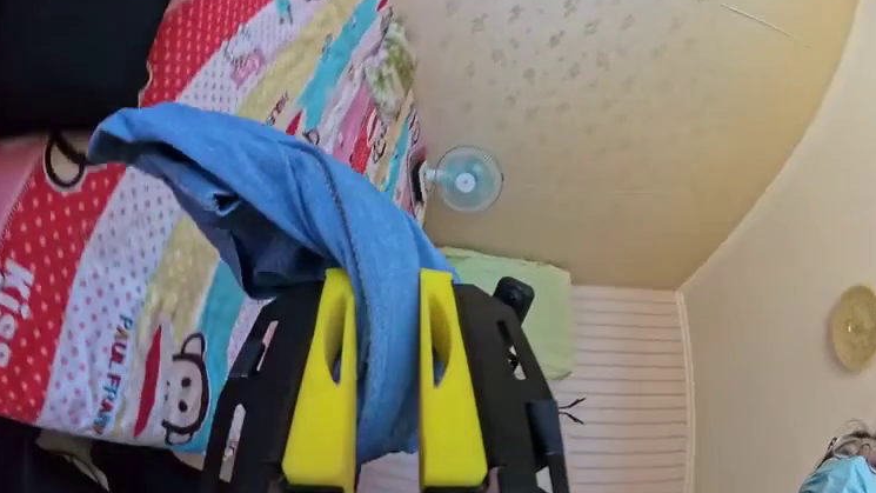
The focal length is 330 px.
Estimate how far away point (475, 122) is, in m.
1.56
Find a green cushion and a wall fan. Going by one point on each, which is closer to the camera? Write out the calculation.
Green cushion: pixel (553, 314), depth ≈ 232.8 cm
Wall fan: pixel (466, 178), depth ≈ 157.7 cm
Compare the depths: 157.7 < 232.8
Closer to the camera: wall fan
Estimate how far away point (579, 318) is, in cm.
251.6
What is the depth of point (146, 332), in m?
0.37
